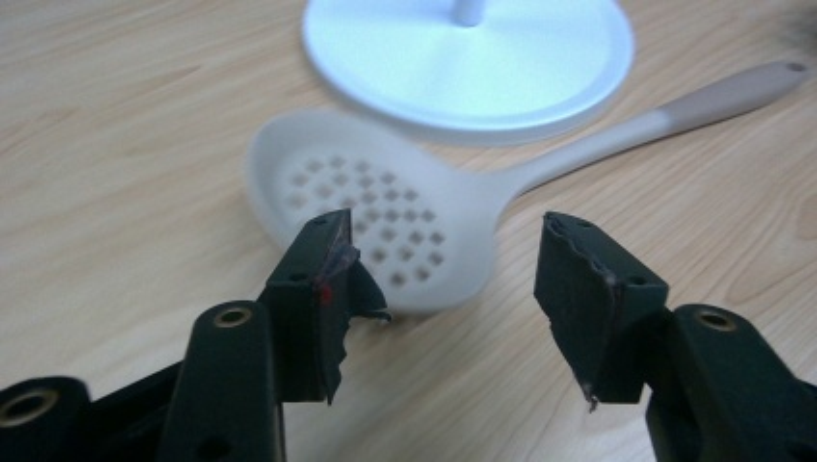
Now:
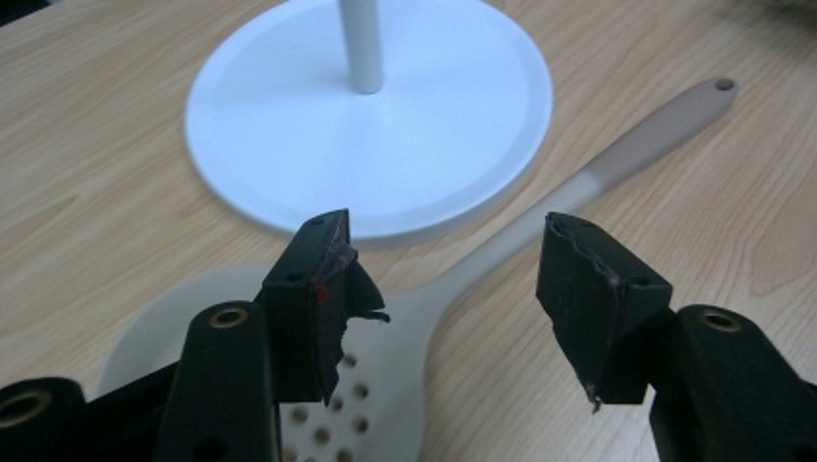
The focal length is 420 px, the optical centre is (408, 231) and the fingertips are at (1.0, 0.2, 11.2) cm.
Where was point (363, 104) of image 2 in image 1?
[461, 34]
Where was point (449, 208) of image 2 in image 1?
[528, 120]
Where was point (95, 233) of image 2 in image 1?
[214, 95]
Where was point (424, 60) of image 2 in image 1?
[520, 9]
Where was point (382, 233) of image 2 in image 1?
[464, 127]
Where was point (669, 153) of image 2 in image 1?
[734, 118]
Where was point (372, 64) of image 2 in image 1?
[475, 5]
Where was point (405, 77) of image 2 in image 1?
[502, 20]
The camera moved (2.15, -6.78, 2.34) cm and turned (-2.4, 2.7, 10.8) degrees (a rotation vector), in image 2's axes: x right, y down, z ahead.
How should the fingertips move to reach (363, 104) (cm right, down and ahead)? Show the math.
Same point in image 1: (461, 34)
Lens distortion: small
Without the rotation = (461, 34) rotated by (2.4, -2.7, -10.8) degrees = (402, 8)
Parallax in y = 8 − 104 = -96 px
Pixels from centre = 8 − 231 = -223 px
Depth = (focal length × move down − pixels from centre × move ahead) / parallax = (420 × (-6.78) − (-223) × 2.34) / (-96) = (-2847.6 − (-521.82)) / (-96) = -2325.78 / (-96) = 24.2 cm
Right of the camera = (x − centre x) × depth / focal length = (363 − 408) × 24.2 / 420 = -2.6 cm
Down from the camera = (y − centre y) × depth / focal length = (104 − 231) × 24.2 / 420 = -7.3 cm
From the fingertips = (right, down, depth) − fingertips = (-2.6, -7.3, 24.2) − (1.0, 0.2, 11.2) = (-3.6, -7.5, 13.0) cm
If I closed now, would that point be between the fingertips? no
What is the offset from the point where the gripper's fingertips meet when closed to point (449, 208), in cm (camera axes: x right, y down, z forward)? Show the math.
Same point in image 1: (528, 120)
Lens distortion: small
Without the rotation = (528, 120) rotated by (2.4, -2.7, -10.8) degrees = (484, 84)
Parallax in y = 84 − 208 = -124 px
Pixels from centre = 84 − 231 = -147 px
Depth = (focal length × move down − pixels from centre × move ahead) / parallax = (420 × (-6.78) − (-147) × 2.34) / (-124) = (-2847.6 − (-343.98)) / (-124) = -2503.62 / (-124) = 20.2 cm
Right of the camera = (x − centre x) × depth / focal length = (449 − 408) × 20.2 / 420 = 2.0 cm
Down from the camera = (y − centre y) × depth / focal length = (208 − 231) × 20.2 / 420 = -1.1 cm
From the fingertips = (right, down, depth) − fingertips = (2.0, -1.1, 20.2) − (1.0, 0.2, 11.2) = (1.0, -1.3, 9.0) cm
If I closed now, would that point be between the fingertips? no
